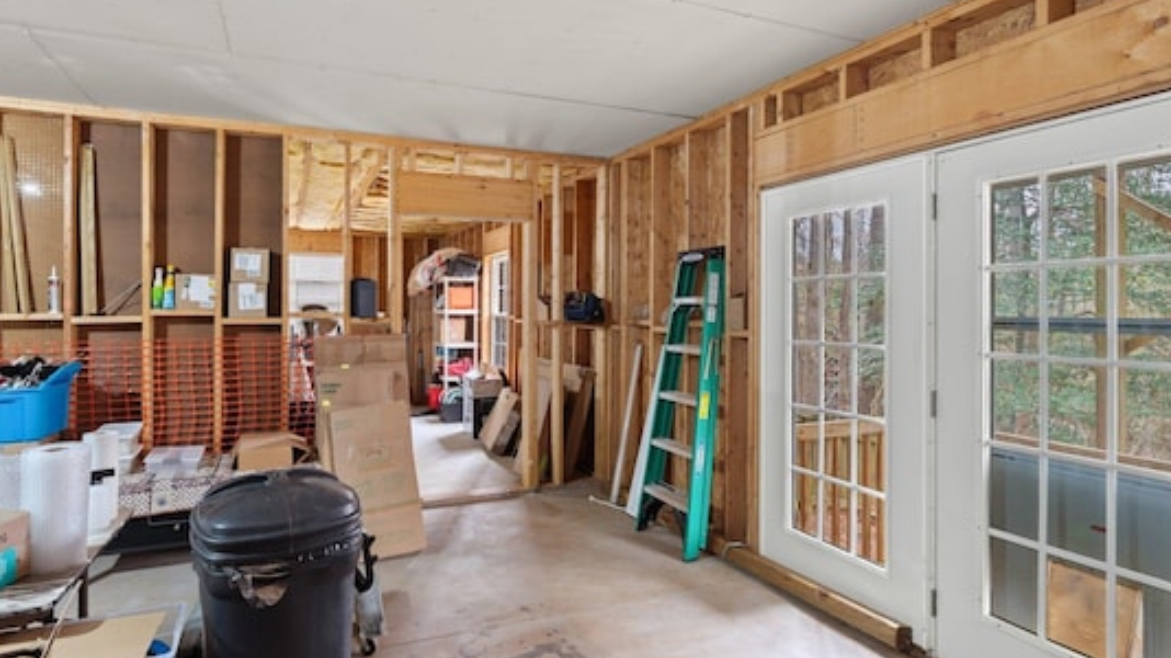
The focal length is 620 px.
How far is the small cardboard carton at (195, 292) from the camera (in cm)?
424.2
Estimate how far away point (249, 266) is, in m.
4.328
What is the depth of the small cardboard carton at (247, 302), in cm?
432.0
